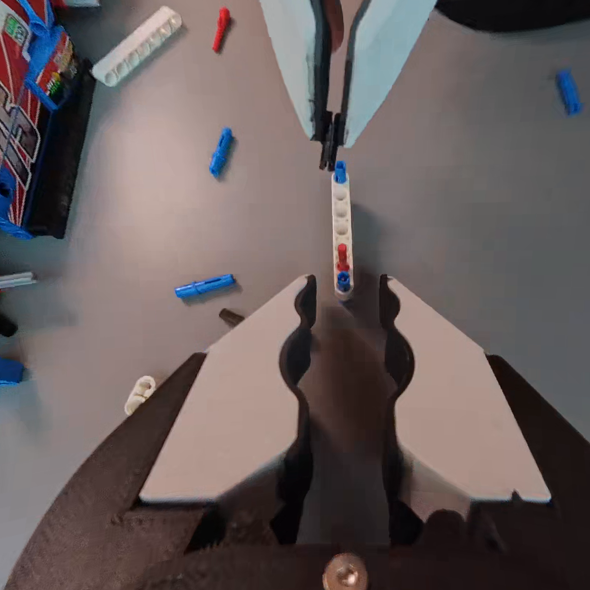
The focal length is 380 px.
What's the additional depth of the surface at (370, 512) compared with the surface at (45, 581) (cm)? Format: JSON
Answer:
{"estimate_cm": 7.4}
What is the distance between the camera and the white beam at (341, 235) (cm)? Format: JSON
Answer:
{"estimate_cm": 15.0}
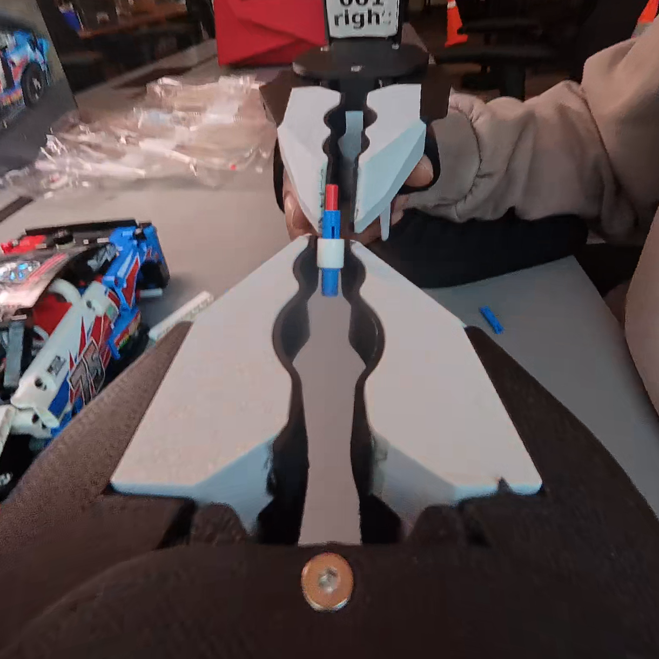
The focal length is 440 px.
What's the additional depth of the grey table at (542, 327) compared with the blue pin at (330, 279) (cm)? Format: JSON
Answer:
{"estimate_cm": 15.6}
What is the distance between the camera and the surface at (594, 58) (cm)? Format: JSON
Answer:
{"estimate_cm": 33.6}
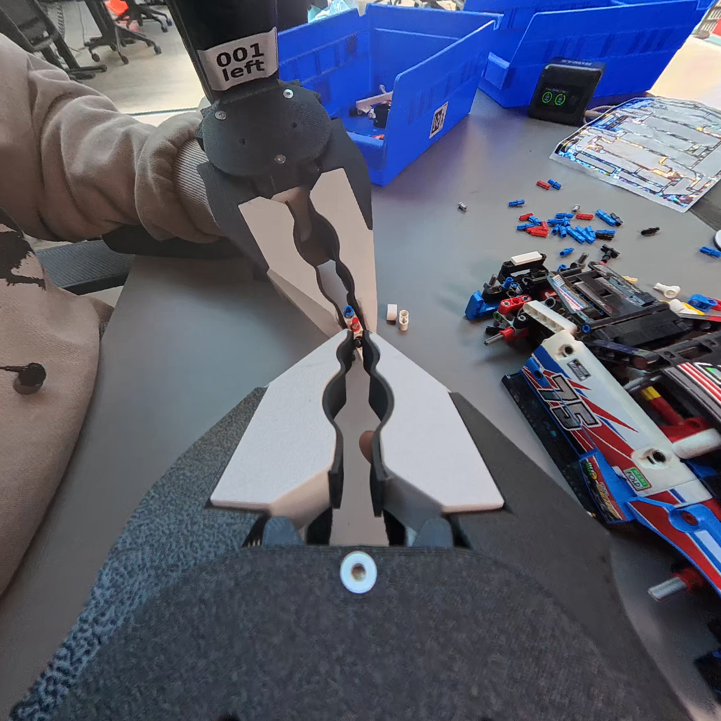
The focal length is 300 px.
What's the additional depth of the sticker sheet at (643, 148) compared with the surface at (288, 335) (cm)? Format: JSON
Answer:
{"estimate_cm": 11.5}
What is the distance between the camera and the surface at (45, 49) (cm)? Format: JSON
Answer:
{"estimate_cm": 253.3}
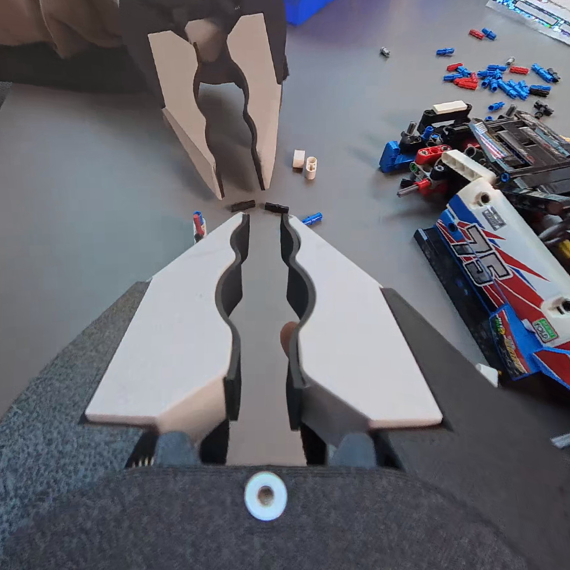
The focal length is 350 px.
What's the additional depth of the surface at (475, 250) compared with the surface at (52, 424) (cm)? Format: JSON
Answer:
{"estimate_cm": 13.6}
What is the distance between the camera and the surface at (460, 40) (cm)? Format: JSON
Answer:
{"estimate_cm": 34.8}
